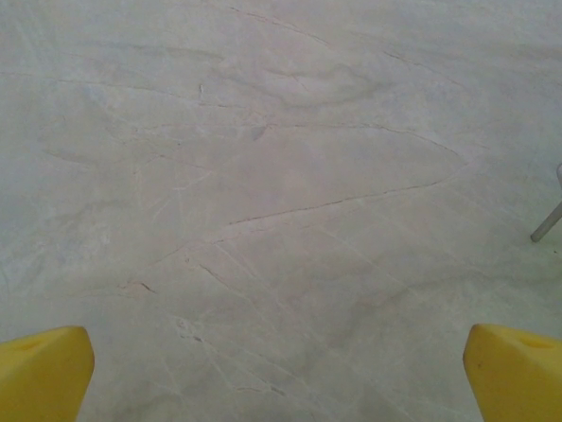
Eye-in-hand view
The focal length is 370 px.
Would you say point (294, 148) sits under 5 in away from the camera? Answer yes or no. No.
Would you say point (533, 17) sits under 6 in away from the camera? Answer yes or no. No.
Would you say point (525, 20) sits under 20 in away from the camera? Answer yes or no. Yes.
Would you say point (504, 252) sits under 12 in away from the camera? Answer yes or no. Yes.
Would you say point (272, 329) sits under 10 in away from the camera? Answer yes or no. Yes.
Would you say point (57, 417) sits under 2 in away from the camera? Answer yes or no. No.
